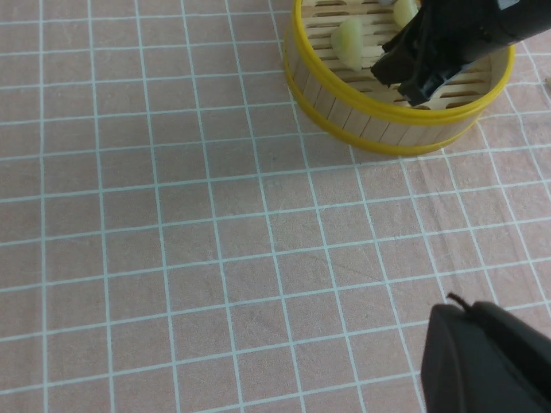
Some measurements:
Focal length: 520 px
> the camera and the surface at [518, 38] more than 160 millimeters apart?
yes
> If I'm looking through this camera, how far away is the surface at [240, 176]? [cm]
roughly 50.0 centimeters
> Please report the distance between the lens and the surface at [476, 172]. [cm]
roughly 55.0 centimeters
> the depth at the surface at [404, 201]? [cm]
roughly 52.0 centimeters
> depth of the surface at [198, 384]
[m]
roughly 0.414 meters
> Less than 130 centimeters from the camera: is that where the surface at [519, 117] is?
yes
